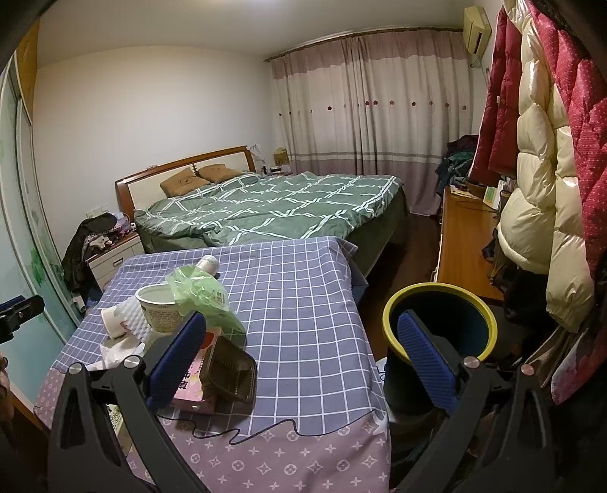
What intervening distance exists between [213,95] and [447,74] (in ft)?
9.804

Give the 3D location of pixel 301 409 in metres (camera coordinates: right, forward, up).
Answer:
(0.000, 0.215, -0.179)

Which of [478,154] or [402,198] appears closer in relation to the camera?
[478,154]

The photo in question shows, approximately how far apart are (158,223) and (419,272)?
7.077 feet

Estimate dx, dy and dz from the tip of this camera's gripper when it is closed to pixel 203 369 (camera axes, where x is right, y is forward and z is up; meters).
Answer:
(-0.102, 0.075, -0.090)

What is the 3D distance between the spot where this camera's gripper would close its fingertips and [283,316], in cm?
24.6

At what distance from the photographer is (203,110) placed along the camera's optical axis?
2.411 metres

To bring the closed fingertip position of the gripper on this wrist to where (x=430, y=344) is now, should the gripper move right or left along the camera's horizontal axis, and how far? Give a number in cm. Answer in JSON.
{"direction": "right", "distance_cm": 5.3}

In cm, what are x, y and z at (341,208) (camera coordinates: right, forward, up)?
(23.4, 132.7, 23.3)

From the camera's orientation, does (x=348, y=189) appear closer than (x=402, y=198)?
Yes

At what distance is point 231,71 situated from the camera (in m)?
2.541

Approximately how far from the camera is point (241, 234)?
3.864 feet

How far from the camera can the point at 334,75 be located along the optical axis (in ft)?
8.312

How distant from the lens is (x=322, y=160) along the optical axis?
3.216 m

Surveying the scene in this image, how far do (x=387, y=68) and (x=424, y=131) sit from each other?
37.20 inches

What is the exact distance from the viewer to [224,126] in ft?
8.996

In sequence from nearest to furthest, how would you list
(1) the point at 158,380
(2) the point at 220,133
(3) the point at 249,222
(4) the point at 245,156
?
(1) the point at 158,380 → (3) the point at 249,222 → (2) the point at 220,133 → (4) the point at 245,156

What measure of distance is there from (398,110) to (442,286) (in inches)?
108.93

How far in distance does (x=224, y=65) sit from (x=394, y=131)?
2520mm

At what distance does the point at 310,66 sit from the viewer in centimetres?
263.5

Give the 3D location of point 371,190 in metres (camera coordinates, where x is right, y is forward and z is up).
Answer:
(0.529, 1.663, 0.431)

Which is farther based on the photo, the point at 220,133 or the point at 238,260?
the point at 220,133

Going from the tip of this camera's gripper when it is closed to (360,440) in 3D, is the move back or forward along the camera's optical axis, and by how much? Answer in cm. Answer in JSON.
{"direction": "forward", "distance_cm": 3.8}

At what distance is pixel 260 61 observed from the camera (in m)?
2.842

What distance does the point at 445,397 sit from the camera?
6.1cm

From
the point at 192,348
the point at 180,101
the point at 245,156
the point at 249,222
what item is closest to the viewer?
the point at 192,348

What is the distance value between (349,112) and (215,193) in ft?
6.676
